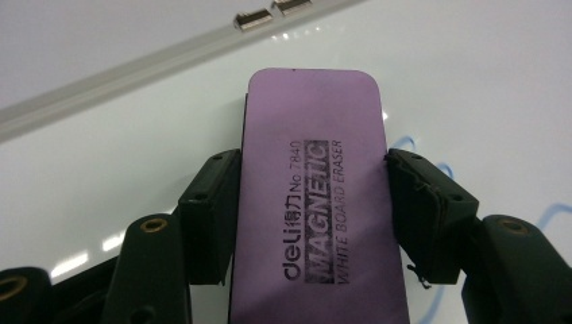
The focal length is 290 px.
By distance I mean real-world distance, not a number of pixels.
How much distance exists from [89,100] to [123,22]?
0.197ft

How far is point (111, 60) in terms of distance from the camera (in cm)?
15.9

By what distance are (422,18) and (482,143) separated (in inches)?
3.23

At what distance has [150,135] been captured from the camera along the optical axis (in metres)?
0.136

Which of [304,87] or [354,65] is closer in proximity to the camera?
[304,87]

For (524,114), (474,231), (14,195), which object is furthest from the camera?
(524,114)

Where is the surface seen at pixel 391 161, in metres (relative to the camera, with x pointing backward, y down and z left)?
(-0.088, 0.000, -0.032)

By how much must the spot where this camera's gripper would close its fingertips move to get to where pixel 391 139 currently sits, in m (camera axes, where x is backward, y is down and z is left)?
(-0.023, -0.018, -0.040)

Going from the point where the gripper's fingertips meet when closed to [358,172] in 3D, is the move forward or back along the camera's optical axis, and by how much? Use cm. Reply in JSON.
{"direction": "back", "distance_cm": 2.5}

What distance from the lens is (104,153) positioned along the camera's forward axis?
0.132 meters

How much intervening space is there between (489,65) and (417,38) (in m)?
0.040

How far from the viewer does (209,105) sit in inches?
5.60

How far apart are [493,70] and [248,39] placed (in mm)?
131

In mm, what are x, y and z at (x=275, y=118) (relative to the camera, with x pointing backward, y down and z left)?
(-96, -14, 3)

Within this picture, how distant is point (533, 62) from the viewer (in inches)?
6.18

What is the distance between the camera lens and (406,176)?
0.260ft

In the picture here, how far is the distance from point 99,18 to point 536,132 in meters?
0.245

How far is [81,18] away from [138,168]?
0.373 feet

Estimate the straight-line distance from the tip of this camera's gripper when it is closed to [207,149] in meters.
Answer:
0.051

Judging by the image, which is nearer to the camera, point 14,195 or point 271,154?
point 271,154

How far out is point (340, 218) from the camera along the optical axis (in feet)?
0.275

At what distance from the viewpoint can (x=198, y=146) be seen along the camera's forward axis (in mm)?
134

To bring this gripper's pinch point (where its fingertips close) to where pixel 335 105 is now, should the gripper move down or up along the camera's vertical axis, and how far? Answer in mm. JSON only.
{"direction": "up", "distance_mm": 26}

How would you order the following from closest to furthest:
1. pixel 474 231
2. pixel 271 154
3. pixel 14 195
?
pixel 474 231
pixel 271 154
pixel 14 195

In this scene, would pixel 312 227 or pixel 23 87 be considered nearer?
pixel 312 227

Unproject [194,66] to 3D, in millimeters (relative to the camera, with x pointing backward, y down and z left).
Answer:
(-151, -49, 47)

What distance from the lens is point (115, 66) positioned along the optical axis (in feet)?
0.492
